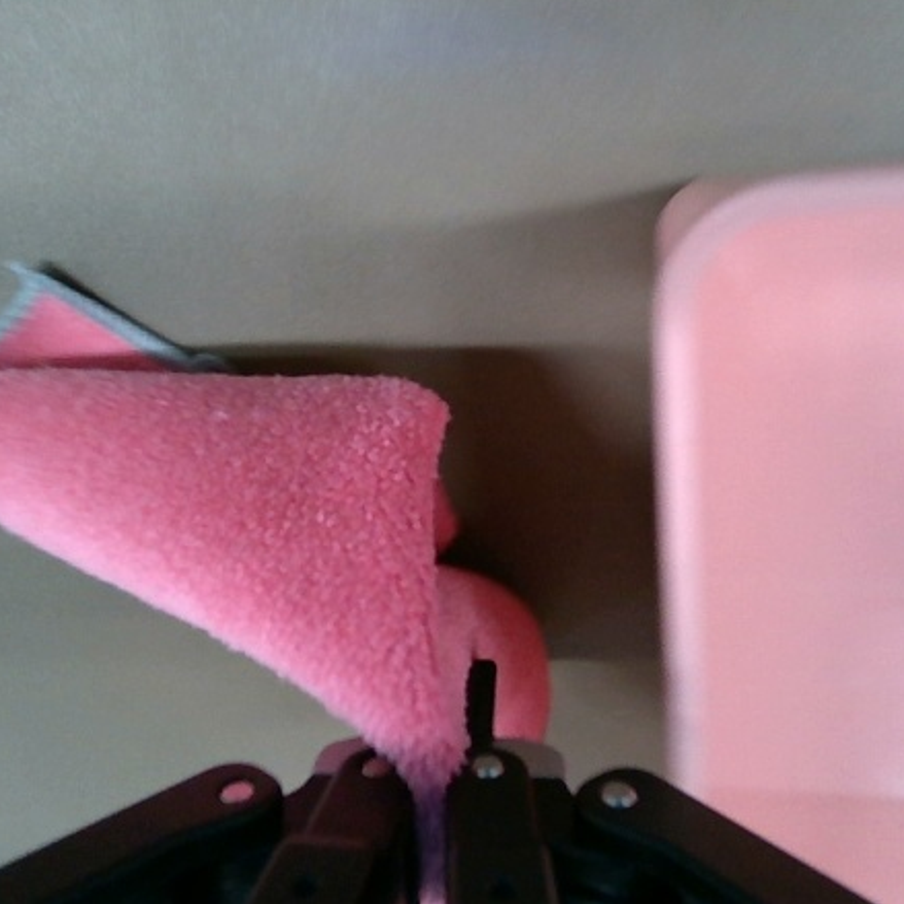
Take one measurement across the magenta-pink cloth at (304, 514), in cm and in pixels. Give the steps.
Physical size ≈ 17.9 cm
Endpoints: (3, 321), (547, 671)
Size in pixels = √((547 − 3)² + (671 − 321)²) = 647 px
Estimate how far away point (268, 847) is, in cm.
10.6
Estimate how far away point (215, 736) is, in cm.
26.5
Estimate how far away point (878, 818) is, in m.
0.255
